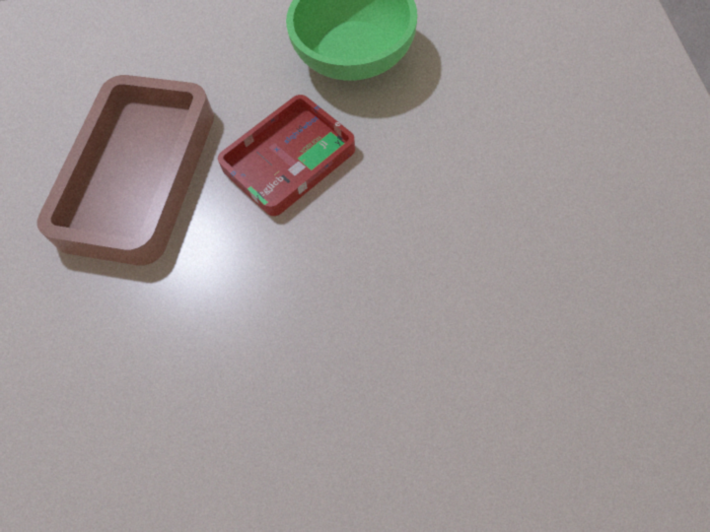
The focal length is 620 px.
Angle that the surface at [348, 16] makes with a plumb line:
53 deg
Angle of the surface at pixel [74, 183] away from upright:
1 deg
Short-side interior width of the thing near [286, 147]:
52 millimeters
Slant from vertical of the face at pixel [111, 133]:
89 deg
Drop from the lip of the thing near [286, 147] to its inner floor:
9 millimeters
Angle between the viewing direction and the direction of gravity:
26 deg
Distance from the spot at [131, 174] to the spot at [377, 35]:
206 millimeters
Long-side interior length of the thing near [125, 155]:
117 millimeters
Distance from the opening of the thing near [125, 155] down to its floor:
13 millimeters
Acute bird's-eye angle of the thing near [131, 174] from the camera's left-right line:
79 deg
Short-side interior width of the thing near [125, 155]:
61 millimeters
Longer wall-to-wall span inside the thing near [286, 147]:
71 millimeters
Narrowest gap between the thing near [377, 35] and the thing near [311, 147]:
18 millimeters
